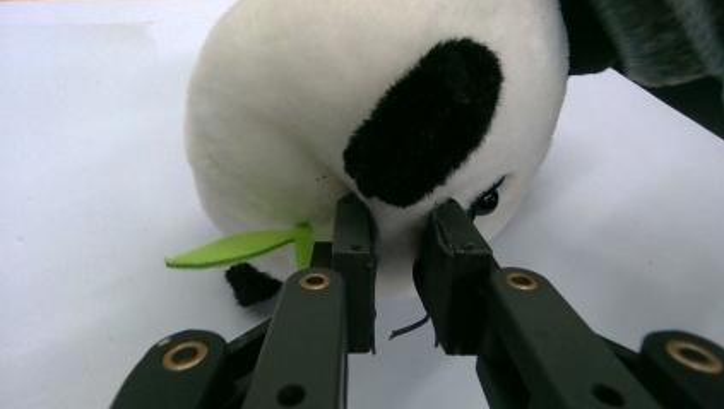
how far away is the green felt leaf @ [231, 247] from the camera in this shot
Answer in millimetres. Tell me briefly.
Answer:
The depth at the green felt leaf @ [231, 247] is 110 millimeters.
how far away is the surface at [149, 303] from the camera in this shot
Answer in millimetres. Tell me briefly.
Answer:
The depth at the surface at [149, 303] is 146 millimeters.
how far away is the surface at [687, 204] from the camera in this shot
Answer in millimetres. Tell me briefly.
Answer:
The depth at the surface at [687, 204] is 298 millimeters.
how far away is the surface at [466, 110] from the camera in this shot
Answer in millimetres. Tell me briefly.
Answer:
The depth at the surface at [466, 110] is 80 millimeters.
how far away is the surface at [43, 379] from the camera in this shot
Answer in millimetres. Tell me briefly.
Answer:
The depth at the surface at [43, 379] is 123 millimeters.
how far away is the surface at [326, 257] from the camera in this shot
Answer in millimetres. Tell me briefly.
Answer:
The depth at the surface at [326, 257] is 86 millimeters.
